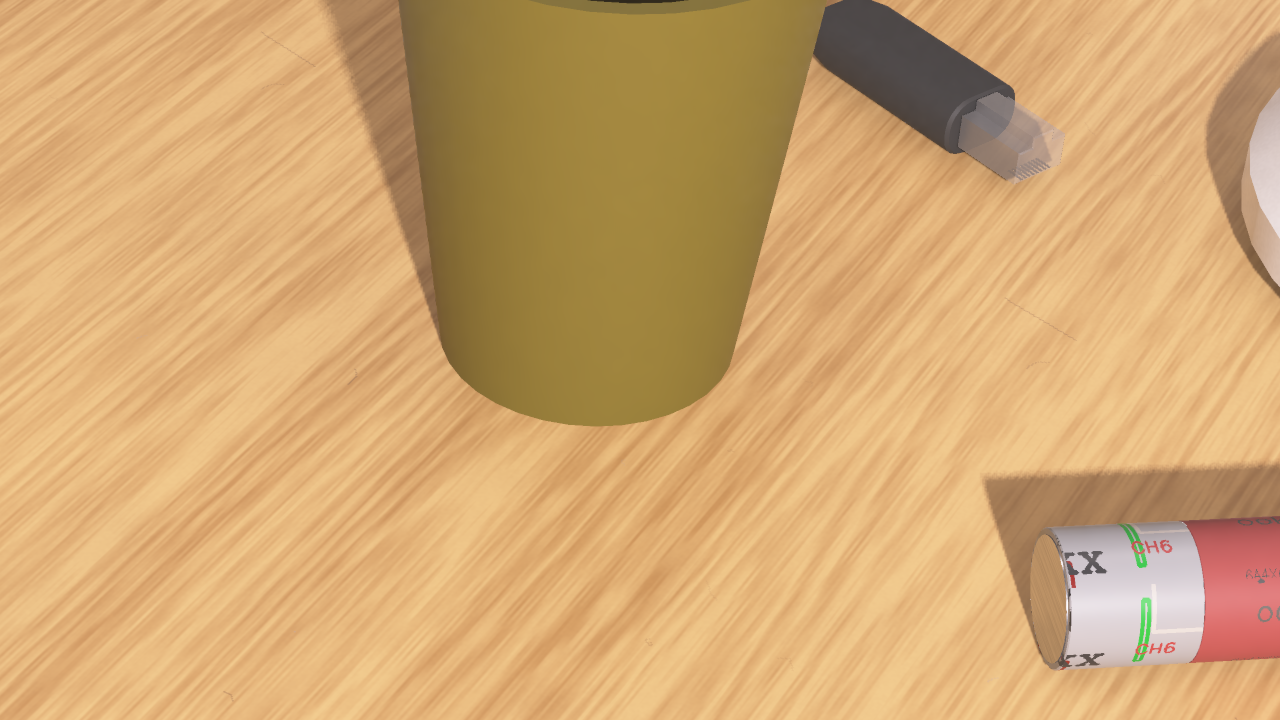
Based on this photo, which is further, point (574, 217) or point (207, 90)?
point (207, 90)

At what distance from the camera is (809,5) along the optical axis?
47.3 cm

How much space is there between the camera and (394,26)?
0.605m

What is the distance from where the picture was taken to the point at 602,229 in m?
0.483

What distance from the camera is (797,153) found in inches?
22.80

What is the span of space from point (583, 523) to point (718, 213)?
52mm

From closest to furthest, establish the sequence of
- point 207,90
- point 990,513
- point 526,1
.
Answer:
point 526,1 < point 990,513 < point 207,90

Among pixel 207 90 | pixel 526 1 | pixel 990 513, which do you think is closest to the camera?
pixel 526 1

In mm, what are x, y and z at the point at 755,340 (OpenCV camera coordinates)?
(19, -3, 534)

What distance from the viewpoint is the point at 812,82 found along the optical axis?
0.599 meters

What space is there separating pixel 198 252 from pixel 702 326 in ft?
0.306

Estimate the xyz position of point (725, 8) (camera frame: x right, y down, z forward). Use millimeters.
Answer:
(12, -50, 458)

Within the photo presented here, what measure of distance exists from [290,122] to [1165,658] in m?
0.196

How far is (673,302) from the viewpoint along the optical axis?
49.8 centimetres

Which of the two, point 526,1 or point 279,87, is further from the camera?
point 279,87

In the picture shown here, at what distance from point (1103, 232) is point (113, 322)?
0.173m

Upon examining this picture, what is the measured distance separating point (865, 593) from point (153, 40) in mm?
191

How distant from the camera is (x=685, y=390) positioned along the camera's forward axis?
1.690 ft

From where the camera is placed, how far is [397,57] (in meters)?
0.596

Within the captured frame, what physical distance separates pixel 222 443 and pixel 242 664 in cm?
5.1

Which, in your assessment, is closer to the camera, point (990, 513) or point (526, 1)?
point (526, 1)

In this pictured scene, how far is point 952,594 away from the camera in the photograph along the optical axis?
48.6 cm

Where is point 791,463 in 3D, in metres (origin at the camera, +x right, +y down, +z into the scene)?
(0.024, 0.016, 0.509)
